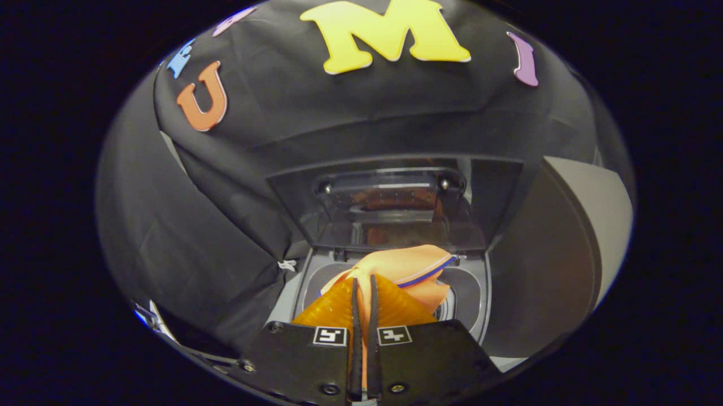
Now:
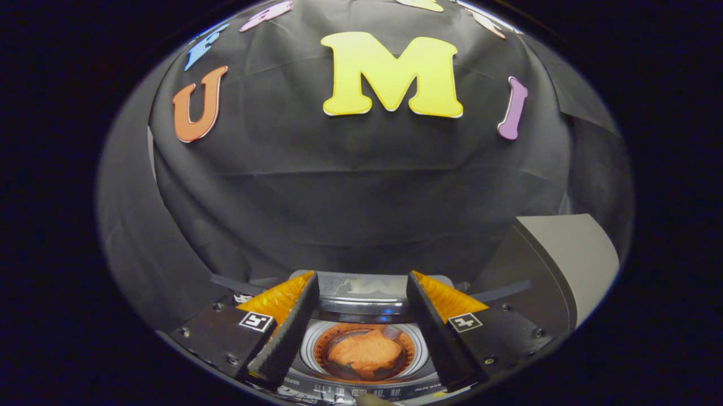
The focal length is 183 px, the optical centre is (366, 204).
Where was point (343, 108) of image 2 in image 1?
[344, 65]
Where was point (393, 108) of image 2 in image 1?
[395, 58]
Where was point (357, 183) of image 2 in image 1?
[378, 132]
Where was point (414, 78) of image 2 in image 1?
[408, 29]
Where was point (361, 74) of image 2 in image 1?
[352, 34]
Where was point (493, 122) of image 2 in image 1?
[507, 67]
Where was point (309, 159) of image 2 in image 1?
[325, 116]
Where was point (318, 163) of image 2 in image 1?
[335, 118]
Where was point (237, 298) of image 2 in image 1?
[281, 264]
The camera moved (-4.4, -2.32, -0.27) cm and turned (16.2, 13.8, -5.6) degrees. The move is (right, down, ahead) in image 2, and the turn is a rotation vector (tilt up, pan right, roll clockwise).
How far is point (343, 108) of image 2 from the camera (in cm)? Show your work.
In image 1: (344, 65)
Lens distortion: too large to triangulate
Depth by eye: about 38.3 cm
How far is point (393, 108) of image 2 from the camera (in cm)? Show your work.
In image 1: (395, 58)
Lens distortion: too large to triangulate
Depth by eye: about 38.8 cm
